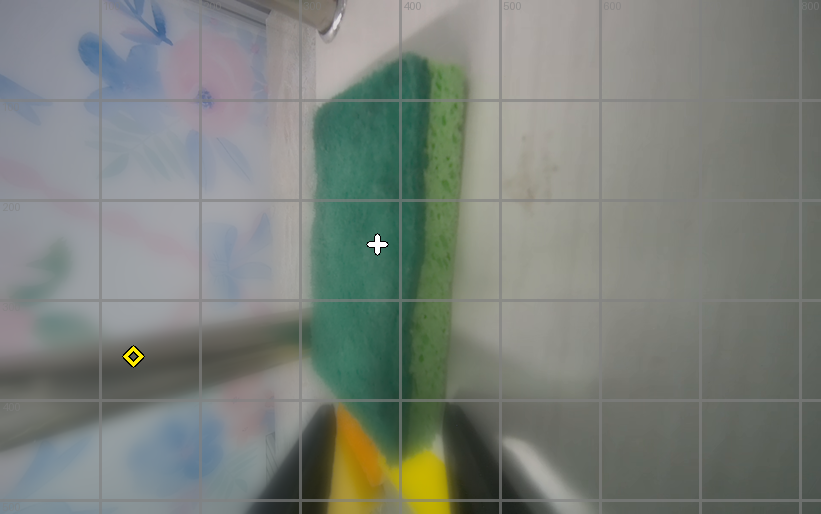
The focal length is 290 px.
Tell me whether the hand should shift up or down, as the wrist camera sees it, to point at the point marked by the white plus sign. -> up
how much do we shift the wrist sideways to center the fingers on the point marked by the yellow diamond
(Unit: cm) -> 9.6 cm left
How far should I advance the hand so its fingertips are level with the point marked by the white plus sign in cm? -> about 2.1 cm
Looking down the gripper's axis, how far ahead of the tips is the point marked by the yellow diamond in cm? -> about 2.2 cm
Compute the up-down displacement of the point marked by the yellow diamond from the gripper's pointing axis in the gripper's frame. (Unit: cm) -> 0.6 cm up
